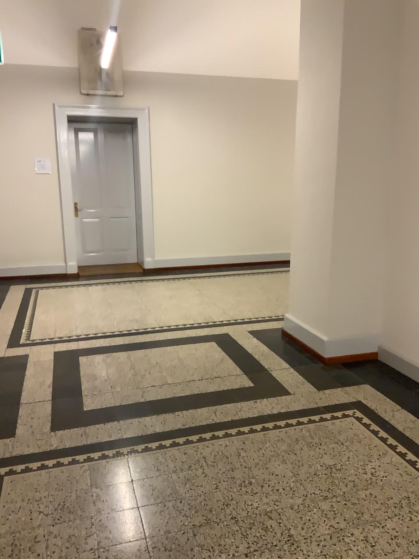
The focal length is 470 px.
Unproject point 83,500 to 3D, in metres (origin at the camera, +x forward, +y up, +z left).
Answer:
(2.19, -1.06, 0.59)

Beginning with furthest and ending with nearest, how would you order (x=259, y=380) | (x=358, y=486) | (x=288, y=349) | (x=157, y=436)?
(x=288, y=349) > (x=259, y=380) > (x=157, y=436) > (x=358, y=486)

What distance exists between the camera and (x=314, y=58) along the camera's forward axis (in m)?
3.57

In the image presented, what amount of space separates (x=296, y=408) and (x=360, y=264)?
1.32m

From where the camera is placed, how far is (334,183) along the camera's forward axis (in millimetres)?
3559

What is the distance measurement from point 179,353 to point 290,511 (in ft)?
6.49

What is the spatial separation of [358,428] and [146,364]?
1689 millimetres

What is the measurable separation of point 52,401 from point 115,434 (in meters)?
0.63

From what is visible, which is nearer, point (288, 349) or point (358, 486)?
point (358, 486)

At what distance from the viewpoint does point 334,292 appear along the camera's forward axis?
3676mm

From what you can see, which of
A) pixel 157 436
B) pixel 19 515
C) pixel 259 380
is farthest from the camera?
pixel 259 380

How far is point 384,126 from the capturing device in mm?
3535

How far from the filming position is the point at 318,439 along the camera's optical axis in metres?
2.69

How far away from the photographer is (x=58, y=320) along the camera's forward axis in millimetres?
4809

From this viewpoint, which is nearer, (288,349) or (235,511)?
(235,511)

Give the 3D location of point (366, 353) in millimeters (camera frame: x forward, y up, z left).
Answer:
(3828, -660, -1298)

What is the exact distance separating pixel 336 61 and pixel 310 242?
1403 mm

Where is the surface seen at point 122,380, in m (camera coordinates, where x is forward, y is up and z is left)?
(3.45, -0.79, 0.64)

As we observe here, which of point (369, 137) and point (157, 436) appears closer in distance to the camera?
point (157, 436)

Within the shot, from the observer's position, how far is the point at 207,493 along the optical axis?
2232 millimetres

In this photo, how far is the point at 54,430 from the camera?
2773 mm

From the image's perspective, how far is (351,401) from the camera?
312cm

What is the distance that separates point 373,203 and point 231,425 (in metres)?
2.03
